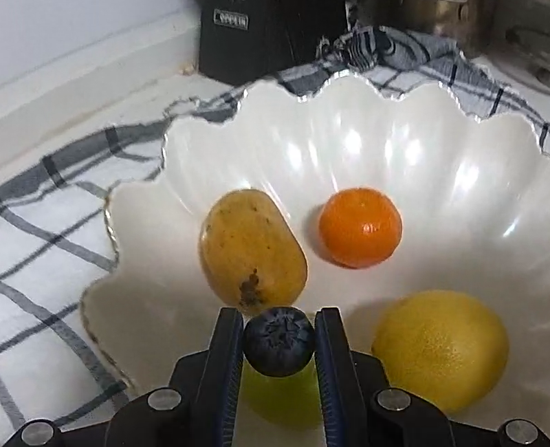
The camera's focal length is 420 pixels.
what depth is the point at (542,364) at
(Unit: inches) Format: JSON -> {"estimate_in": 7.2}
how much deeper in the frame is the point at (233,146) than the point at (118,309)
(Unit: inches) Format: JSON -> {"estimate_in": 3.6}
Work out how far the point at (173,199) is from the camera's viewpoint. (Unit: inches) Format: JSON -> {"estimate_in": 8.5}
What depth does the camera see the point at (545,32) at? (Unit: inches) Format: JSON -> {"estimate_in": 19.3}
Give an estimate of the distance between the point at (233,146) and the point at (198,154). (Unit: inches) Format: JSON -> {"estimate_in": 1.0}
From where this photo was taken, how far away is the point at (174,60)? (Unit: inches) Format: JSON -> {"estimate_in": 16.4}
Could you tell me how far apart the point at (542,364) and the point at (173,199) really are? (Unit: inches) Format: JSON -> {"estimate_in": 8.5}
